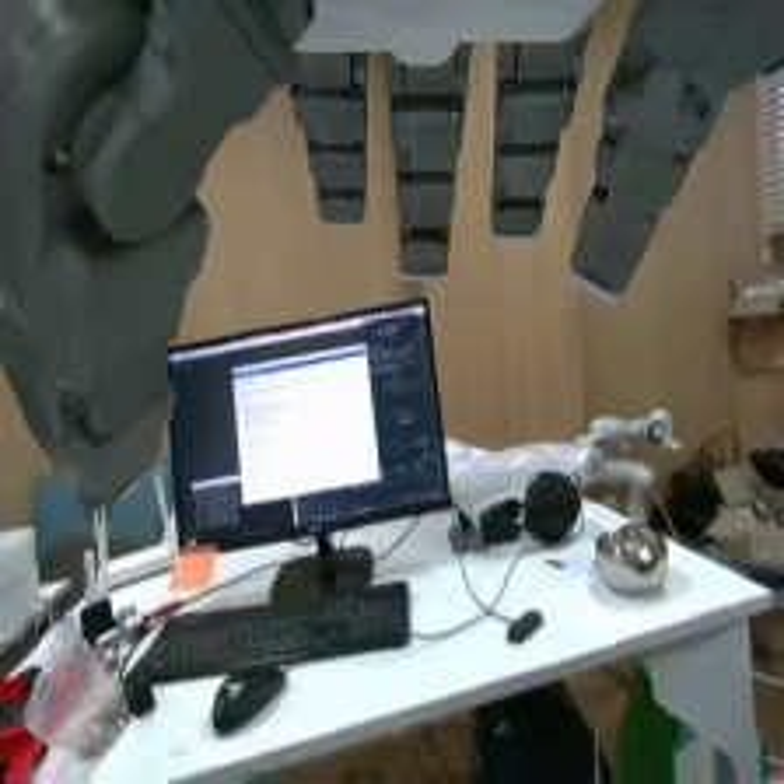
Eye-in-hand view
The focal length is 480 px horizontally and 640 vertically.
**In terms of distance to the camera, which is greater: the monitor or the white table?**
the monitor

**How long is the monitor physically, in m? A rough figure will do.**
about 0.54m

